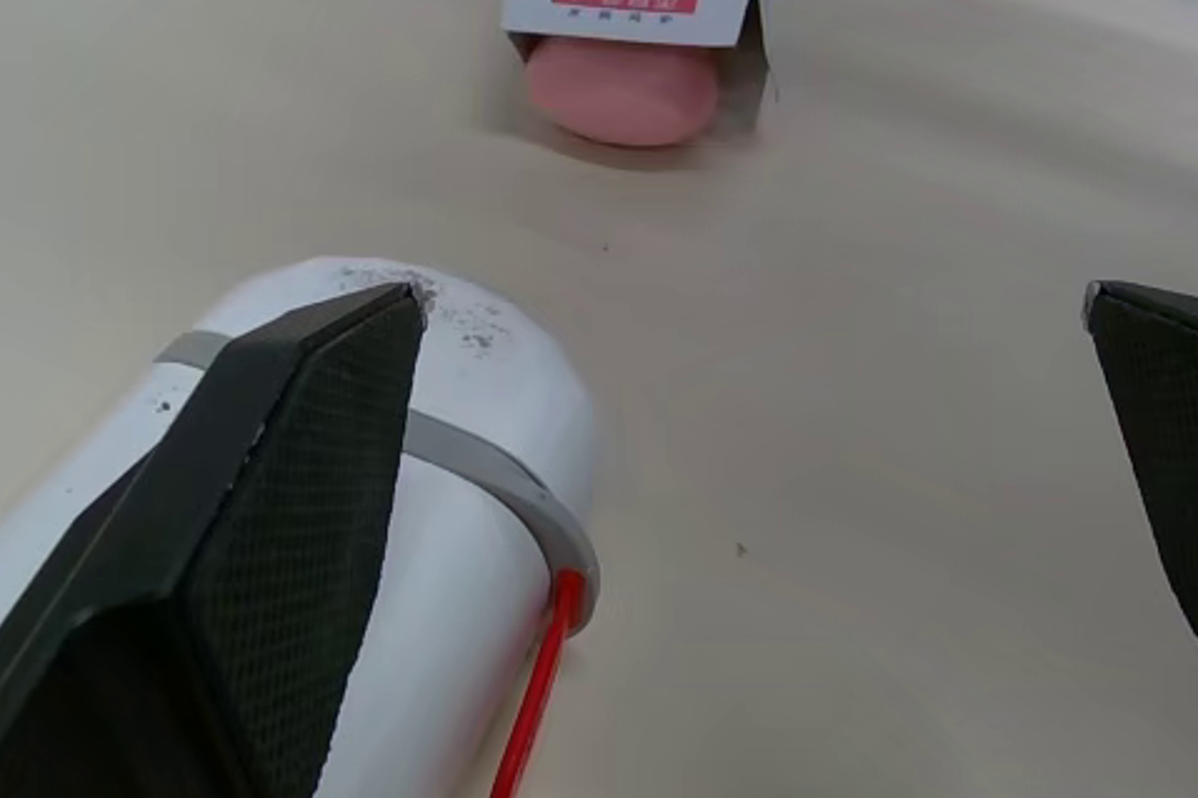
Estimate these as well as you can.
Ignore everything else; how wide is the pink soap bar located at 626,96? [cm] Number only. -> 2.4
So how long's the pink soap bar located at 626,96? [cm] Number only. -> 4.5
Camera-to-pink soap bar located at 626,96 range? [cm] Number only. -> 22.9
